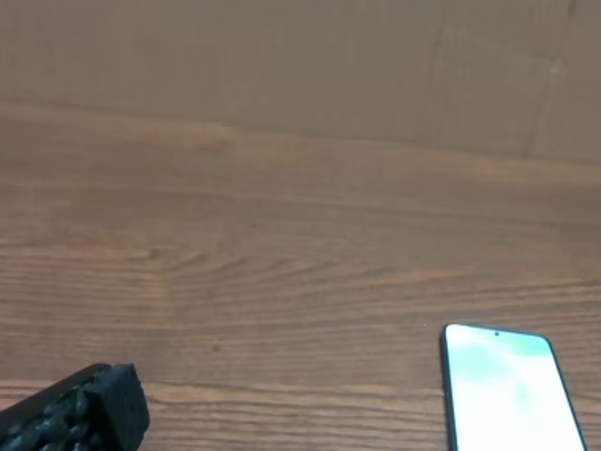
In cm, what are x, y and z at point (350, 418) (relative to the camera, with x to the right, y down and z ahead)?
(2.8, 10.7, 28.7)

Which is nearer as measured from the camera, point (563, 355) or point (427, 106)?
point (563, 355)

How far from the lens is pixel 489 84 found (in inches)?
22.78

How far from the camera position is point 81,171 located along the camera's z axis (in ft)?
1.615

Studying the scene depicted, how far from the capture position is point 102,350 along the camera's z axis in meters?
0.319

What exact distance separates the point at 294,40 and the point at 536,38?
0.275 meters

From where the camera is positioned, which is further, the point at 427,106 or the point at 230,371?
the point at 427,106

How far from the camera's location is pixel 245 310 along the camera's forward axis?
1.163 feet

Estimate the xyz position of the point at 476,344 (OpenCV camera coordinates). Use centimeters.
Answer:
(11.6, 7.8, 32.8)

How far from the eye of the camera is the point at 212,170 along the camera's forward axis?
51.4 centimetres

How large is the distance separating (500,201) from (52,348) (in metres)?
0.410

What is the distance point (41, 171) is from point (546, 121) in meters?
0.548

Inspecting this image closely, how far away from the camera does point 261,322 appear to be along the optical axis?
347 mm

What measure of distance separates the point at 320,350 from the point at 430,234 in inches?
6.88

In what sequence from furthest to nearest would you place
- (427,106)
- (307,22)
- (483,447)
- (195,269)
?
(427,106)
(307,22)
(195,269)
(483,447)

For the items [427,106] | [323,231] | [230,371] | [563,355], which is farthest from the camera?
[427,106]

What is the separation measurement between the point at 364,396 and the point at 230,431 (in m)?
0.077

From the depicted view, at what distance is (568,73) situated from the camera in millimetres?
568

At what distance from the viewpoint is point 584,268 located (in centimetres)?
42.5

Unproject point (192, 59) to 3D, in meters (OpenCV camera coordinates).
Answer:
(-0.116, -0.182, 0.577)

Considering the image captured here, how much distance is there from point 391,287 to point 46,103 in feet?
1.477

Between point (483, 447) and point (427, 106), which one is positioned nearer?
point (483, 447)

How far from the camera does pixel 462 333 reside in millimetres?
337
